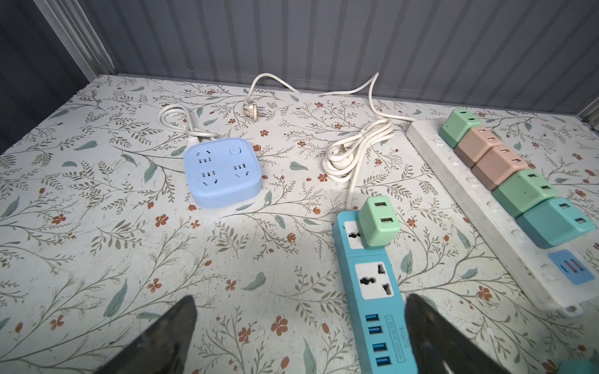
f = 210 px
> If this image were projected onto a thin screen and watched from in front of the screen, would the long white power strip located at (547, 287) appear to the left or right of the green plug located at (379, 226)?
Right
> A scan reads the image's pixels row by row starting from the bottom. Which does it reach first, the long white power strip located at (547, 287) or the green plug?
The long white power strip
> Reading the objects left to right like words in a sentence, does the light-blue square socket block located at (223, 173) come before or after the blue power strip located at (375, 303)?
Before
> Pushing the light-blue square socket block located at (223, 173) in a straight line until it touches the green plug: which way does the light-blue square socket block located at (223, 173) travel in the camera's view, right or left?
Right
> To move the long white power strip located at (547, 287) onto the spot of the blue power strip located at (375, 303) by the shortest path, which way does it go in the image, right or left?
Left
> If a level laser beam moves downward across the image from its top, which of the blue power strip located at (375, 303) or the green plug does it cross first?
The green plug
